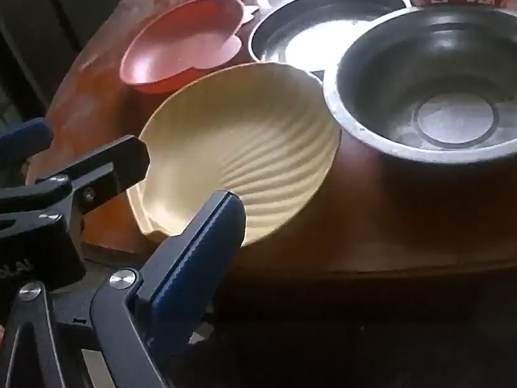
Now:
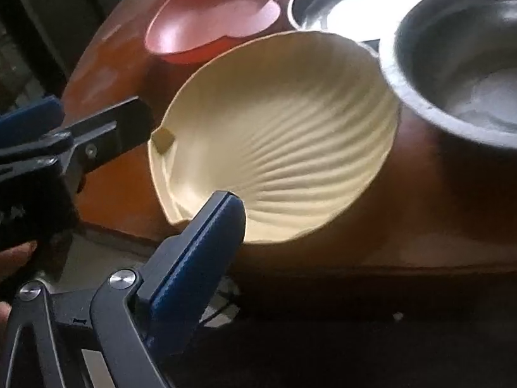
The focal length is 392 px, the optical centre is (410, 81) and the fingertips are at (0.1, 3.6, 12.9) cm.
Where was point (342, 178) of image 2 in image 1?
[292, 194]
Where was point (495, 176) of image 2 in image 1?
[430, 190]
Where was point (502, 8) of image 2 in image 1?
[439, 38]
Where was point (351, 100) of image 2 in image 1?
[302, 126]
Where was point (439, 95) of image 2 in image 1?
[381, 119]
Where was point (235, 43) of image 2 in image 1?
[200, 75]
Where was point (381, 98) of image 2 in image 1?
[327, 123]
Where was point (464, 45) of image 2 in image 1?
[404, 73]
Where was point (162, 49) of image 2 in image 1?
[135, 79]
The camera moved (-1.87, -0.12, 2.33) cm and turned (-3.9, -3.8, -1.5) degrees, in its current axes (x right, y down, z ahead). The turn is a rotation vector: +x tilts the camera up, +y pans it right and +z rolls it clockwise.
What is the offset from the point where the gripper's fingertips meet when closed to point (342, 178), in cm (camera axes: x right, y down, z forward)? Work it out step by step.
Match in image 1: (292, 194)
Lens distortion: too large to triangulate
Depth by eye ≈ 18.1 cm
Right of the camera = (x − centre x) × depth ÷ focal length = (342 − 410) × 18.1 ÷ 392 = -3.1 cm
Down from the camera = (y − centre y) × depth ÷ focal length = (178 − 81) × 18.1 ÷ 392 = 4.5 cm
Offset = (right, down, depth) − fingertips = (-3.1, 4.5, 18.1) − (0.1, 3.6, 12.9) = (-3.2, 0.9, 5.2) cm
Between the fingers? no
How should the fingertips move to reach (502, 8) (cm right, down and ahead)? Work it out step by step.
Match in image 1: (439, 38)
Lens distortion: small
Corrected for the turn = (439, 38) rotated by (3.9, 3.8, 1.5) degrees = (467, 11)
Shift in x = 467 − 502 = -35 px
Pixels from centre = 467 − 410 = 57 px
Depth = (focal length × move right − pixels from centre × move ahead) ÷ shift = (392 × (-1.87) − 57 × 2.33) ÷ (-35) = (-733.04 − 132.81) ÷ (-35) = -865.85 ÷ (-35) = 24.7 cm
Right of the camera ≈ 6.0 cm
Down from the camera ≈ -4.7 cm
Offset = (right, down, depth) − fingertips = (6.0, -4.7, 24.7) − (0.1, 3.6, 12.9) = (5.9, -8.3, 11.8) cm
Between the fingers? no
